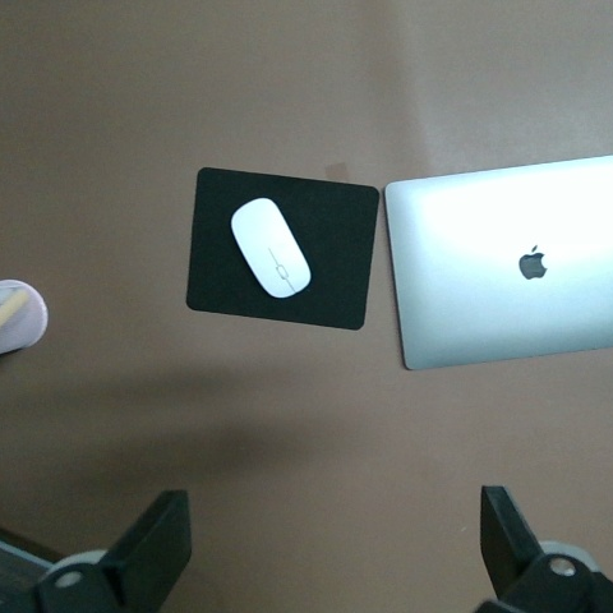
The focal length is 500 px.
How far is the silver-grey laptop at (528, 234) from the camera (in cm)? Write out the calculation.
True size ~ 20.8 cm
Opposite edges: (521, 167), (543, 354)
Size in the image = sqrt((543 - 521)**2 + (354 - 167)**2) = 188 px
Depth = focal length * true size / size in the image = 500 * 20.8 / 188 = 55.3 cm
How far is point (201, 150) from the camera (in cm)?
55.0
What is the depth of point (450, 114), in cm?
54.0
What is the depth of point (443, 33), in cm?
53.3
